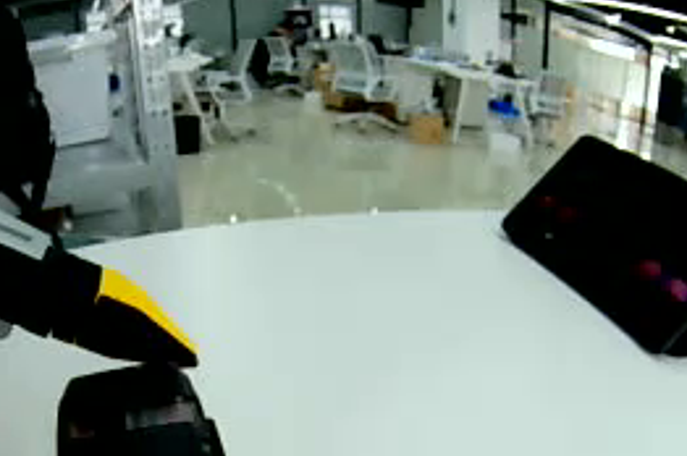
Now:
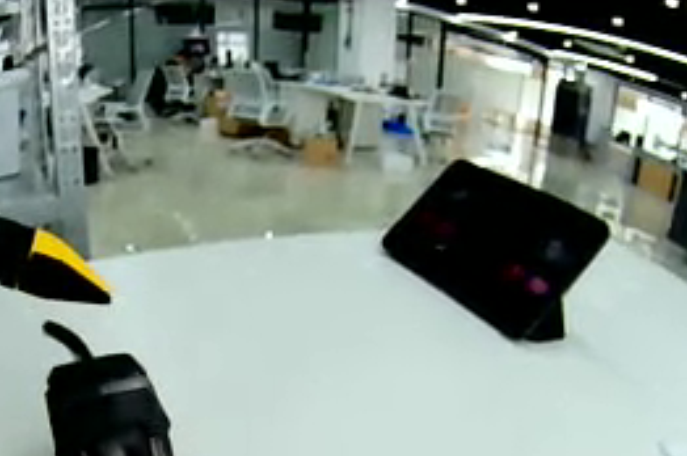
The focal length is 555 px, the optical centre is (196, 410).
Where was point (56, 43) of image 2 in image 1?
[140, 0]
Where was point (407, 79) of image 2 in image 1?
[513, 58]
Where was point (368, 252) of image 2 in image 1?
[486, 235]
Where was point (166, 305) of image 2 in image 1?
[262, 284]
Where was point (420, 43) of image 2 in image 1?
[524, 22]
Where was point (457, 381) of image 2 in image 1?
[591, 404]
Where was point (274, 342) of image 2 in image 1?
[377, 340]
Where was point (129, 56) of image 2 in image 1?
[230, 26]
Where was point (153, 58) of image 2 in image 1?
[255, 29]
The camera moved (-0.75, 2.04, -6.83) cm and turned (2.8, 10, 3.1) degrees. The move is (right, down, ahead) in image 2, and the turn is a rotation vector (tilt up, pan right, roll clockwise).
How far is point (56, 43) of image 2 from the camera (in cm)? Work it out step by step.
In image 1: (140, 0)
Lens distortion: too large to triangulate
Depth ≈ 74.3 cm
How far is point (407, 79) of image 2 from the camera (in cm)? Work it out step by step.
In image 1: (513, 58)
Lens distortion: too large to triangulate
Depth ≈ 462.9 cm
